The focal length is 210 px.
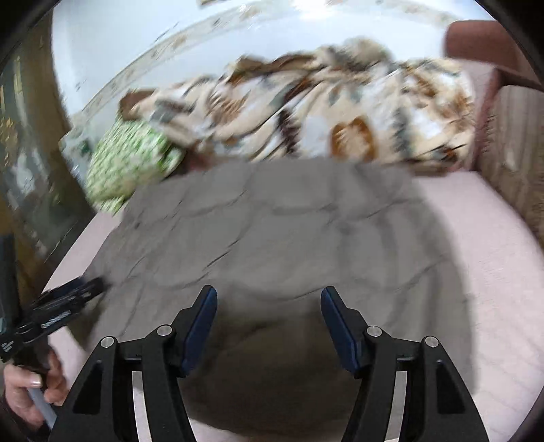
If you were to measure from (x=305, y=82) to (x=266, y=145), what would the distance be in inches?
7.61

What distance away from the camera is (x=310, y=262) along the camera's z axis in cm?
15.4

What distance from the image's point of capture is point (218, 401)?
9.2cm

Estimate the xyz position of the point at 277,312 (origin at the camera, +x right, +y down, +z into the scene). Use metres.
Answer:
(0.006, 0.051, 0.132)

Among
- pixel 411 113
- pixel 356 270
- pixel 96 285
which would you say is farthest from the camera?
pixel 411 113

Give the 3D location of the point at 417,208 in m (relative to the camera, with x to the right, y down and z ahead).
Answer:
(0.172, -0.030, 0.197)

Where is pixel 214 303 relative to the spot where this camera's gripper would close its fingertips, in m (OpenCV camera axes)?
(-0.030, -0.001, -0.025)

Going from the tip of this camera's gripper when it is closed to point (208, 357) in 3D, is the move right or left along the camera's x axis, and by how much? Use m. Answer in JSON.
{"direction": "left", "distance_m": 0.041}

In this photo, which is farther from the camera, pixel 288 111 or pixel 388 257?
pixel 288 111

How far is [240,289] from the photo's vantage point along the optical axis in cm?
14.8

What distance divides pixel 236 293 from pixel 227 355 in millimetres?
46

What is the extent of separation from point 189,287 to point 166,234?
0.088 m

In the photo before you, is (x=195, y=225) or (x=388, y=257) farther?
(x=195, y=225)

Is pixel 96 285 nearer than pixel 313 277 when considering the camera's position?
No

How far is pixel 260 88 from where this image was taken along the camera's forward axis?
449 millimetres

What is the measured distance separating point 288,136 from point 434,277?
414 millimetres

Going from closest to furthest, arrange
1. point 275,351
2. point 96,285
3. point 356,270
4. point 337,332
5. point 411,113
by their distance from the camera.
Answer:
point 337,332 → point 275,351 → point 356,270 → point 96,285 → point 411,113

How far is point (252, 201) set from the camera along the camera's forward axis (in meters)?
0.221

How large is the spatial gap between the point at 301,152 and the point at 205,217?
32.0cm

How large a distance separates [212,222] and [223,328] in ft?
0.369

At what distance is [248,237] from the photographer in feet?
0.606

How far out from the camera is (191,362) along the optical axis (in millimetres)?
63

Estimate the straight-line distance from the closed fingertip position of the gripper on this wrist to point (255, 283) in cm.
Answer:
2.3

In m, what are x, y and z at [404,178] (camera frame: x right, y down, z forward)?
(0.181, -0.075, 0.229)

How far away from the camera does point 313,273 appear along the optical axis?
0.147m

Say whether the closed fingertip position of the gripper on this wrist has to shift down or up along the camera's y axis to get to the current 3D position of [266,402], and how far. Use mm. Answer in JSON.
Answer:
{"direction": "down", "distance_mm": 58}

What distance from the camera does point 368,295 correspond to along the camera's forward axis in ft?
0.424
